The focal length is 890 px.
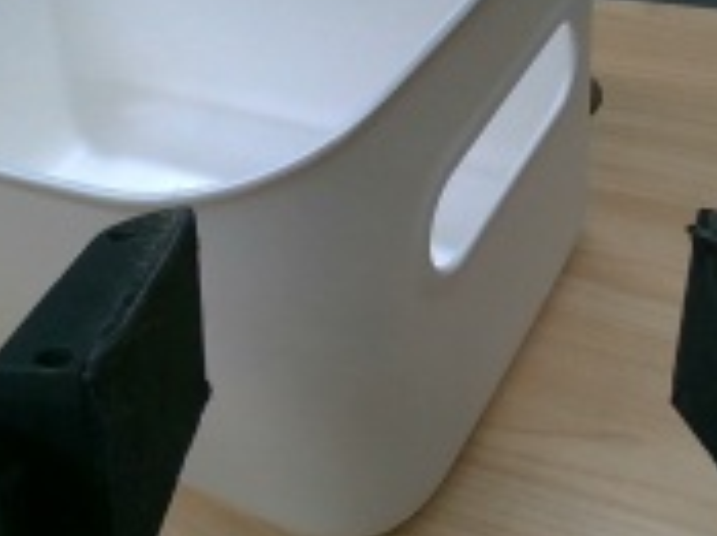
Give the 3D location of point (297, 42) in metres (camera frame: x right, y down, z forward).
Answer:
(-0.025, -0.092, 0.361)

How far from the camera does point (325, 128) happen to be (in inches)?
15.12

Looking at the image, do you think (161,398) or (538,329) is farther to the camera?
(538,329)

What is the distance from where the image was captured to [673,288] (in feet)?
0.994

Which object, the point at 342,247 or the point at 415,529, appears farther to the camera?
the point at 415,529

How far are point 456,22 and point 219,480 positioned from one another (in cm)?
14.3

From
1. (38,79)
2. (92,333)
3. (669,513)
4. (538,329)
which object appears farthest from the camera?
(38,79)

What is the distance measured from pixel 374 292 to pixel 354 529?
89 millimetres

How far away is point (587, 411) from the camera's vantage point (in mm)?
278

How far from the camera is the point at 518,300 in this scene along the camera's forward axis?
0.873 ft

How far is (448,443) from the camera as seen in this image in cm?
24.8

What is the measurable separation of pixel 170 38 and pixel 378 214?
0.846 feet

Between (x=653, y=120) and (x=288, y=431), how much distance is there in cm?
23.0

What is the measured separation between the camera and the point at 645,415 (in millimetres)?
273

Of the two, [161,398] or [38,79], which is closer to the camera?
[161,398]

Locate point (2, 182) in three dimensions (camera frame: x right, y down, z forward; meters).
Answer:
(-0.067, -0.016, 0.169)

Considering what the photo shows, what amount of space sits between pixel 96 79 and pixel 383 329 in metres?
0.274

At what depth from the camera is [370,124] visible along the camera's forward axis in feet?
0.521

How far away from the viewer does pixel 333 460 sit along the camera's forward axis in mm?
218

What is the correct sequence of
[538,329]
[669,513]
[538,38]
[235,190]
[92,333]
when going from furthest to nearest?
[538,329], [669,513], [538,38], [235,190], [92,333]

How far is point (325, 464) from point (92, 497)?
0.489 feet

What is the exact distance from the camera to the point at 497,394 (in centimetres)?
28.8

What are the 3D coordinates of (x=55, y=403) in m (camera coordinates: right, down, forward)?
(-0.024, 0.011, 0.070)
